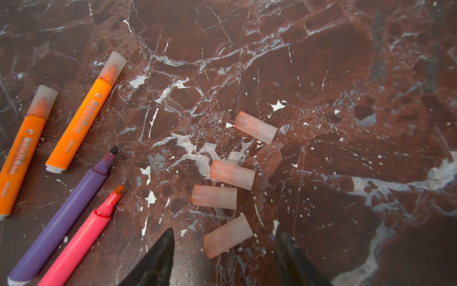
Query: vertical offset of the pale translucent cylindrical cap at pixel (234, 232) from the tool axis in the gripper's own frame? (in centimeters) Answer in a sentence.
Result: The up/down move of the end effector in its own frame that lines it up with the pale translucent cylindrical cap at pixel (234, 232) is 2.2 centimeters down.
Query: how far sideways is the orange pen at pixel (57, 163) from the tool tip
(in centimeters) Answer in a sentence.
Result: Centering the tool tip on the orange pen at pixel (57, 163) calls for a sideways translation of 15.5 centimeters to the left.
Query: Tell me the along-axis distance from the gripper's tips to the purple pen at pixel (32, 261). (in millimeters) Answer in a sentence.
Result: The forward offset of the purple pen at pixel (32, 261) from the gripper's fingertips along the gripper's pointing direction is 16 millimeters.
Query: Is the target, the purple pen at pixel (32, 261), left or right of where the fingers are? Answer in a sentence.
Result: The side of the gripper that the purple pen at pixel (32, 261) is on is the left.
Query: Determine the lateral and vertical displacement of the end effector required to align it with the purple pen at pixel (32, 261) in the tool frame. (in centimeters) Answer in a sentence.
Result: Aligning the claw with the purple pen at pixel (32, 261) in the gripper's own frame takes 15.3 centimeters to the left and 5.0 centimeters down.
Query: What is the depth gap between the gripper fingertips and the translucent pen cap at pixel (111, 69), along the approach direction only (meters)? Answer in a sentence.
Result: Along the tool axis, the translucent pen cap at pixel (111, 69) sits beyond the tool tip by 0.137 meters.
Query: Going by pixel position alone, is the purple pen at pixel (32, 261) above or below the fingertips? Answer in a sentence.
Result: In the picture, the purple pen at pixel (32, 261) is below the fingertips.
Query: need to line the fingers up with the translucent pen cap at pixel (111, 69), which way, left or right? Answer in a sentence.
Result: In this image, the translucent pen cap at pixel (111, 69) sits on the gripper's left.
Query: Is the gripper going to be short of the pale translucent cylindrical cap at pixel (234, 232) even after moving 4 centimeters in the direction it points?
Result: no
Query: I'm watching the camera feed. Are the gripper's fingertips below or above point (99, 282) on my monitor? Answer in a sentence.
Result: The gripper's fingertips appear above point (99, 282) in the picture.
